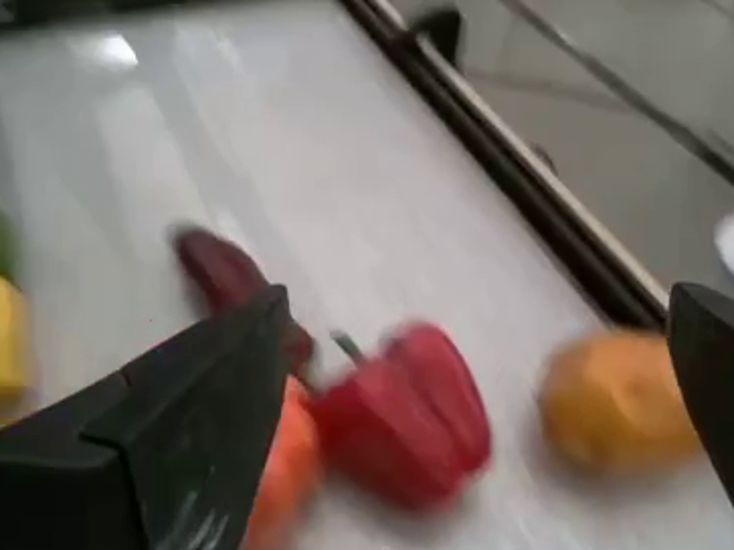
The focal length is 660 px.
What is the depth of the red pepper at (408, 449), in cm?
28.6
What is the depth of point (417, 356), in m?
0.283
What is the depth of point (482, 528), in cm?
29.7
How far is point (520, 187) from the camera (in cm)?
45.6
